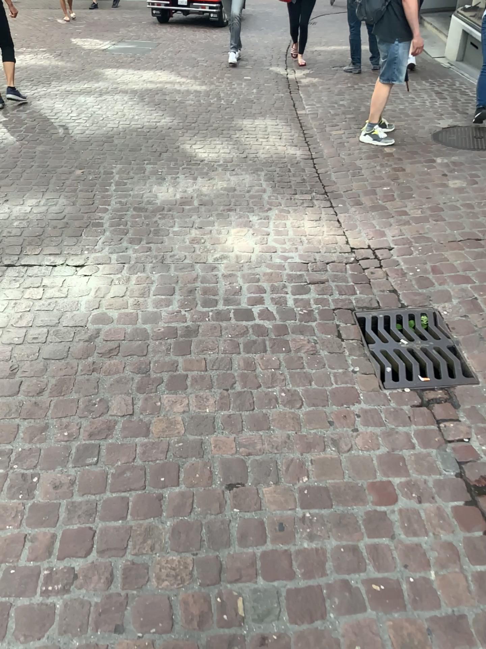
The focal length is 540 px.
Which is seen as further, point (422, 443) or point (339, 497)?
point (422, 443)

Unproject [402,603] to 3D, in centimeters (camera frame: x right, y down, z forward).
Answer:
(42, 74, 140)

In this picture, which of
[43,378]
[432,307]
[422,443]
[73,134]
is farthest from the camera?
[73,134]

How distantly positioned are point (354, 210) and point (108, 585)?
8.52 feet

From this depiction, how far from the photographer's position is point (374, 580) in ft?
4.73

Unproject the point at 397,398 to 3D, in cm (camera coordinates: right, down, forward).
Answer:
(59, 30, 204)

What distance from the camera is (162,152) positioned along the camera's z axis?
419cm

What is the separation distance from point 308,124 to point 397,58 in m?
1.13

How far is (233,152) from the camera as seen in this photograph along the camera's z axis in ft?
13.9

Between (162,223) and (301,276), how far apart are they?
95 centimetres

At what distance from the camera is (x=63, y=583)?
4.67 ft

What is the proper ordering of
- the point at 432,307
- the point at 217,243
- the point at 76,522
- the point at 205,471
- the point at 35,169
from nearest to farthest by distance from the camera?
the point at 76,522
the point at 205,471
the point at 432,307
the point at 217,243
the point at 35,169

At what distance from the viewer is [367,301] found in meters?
2.56

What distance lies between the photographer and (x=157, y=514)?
1.59 metres

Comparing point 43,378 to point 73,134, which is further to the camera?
point 73,134

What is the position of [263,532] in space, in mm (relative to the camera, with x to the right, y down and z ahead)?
(62, 619, 1551)

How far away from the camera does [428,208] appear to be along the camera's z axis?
10.9ft

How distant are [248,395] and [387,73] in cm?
299

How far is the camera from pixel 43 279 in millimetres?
2631

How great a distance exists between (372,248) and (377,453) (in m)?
1.45

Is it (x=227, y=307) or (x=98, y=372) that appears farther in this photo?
(x=227, y=307)

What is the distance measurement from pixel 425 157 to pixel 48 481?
11.7 feet

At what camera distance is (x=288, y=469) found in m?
1.74
